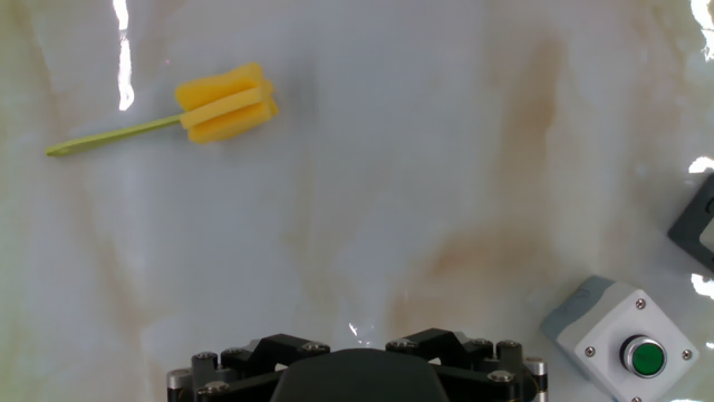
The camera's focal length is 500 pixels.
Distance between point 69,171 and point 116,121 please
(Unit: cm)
6.0
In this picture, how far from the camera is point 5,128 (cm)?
43.9
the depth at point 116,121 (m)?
0.439
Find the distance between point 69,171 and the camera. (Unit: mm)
440
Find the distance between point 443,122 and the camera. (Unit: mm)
441
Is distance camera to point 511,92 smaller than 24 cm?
No
